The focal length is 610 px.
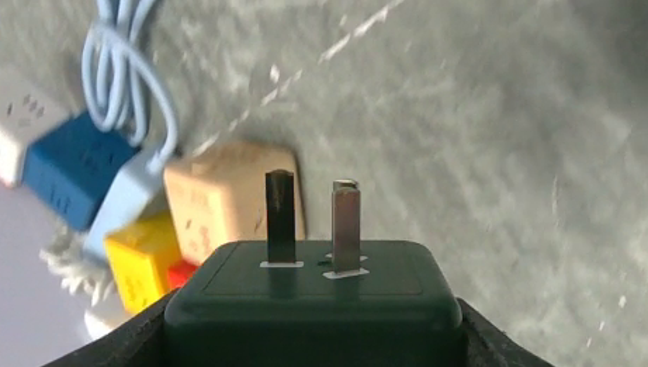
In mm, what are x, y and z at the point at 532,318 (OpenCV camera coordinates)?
(93, 60, 264)

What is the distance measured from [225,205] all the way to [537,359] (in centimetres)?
23.1

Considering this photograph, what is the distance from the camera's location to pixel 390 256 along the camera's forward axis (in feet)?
0.454

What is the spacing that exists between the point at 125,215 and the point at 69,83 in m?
0.167

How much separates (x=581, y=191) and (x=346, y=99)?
12.4 centimetres

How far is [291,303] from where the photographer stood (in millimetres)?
110

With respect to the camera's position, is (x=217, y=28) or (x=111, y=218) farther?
(x=111, y=218)

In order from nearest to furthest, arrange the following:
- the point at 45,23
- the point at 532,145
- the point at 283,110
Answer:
the point at 532,145 < the point at 283,110 < the point at 45,23

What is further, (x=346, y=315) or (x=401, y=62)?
(x=401, y=62)

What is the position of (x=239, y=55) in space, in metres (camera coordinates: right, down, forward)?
(-0.048, -0.072, 0.357)

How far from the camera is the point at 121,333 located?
11.2cm

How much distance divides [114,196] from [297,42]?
18.5 centimetres

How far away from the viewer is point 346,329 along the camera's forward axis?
4.20 inches

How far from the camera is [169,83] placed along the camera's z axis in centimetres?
42.1

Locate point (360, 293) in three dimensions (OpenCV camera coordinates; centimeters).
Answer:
(0.7, 2.1, 11.4)

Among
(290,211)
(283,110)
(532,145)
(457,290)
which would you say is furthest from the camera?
(283,110)

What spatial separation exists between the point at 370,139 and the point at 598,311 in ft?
0.431

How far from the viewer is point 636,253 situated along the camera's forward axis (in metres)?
0.223

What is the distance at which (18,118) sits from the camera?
1.441ft

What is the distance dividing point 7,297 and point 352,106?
1.633 ft

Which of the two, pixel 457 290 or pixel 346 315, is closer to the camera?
pixel 346 315

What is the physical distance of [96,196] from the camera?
0.436 metres

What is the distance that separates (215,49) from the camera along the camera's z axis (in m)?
0.371
